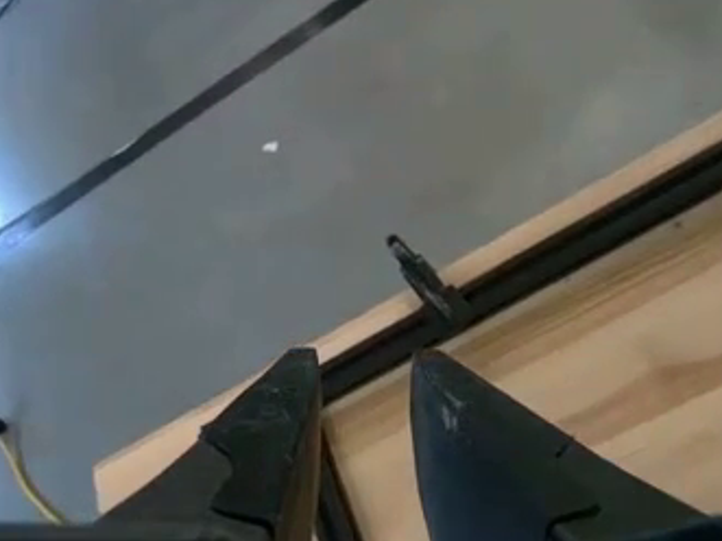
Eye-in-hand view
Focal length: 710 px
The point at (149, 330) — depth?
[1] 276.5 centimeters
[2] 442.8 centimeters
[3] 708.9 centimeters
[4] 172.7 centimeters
[4]
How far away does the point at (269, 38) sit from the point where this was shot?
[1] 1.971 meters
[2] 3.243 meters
[1]
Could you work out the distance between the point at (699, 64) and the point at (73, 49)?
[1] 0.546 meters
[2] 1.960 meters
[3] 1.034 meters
[2]
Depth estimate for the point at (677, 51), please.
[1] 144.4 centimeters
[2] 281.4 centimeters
[1]
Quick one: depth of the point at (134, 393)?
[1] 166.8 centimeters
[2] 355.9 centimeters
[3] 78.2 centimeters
[1]
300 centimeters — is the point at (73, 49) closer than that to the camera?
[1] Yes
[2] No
[1]
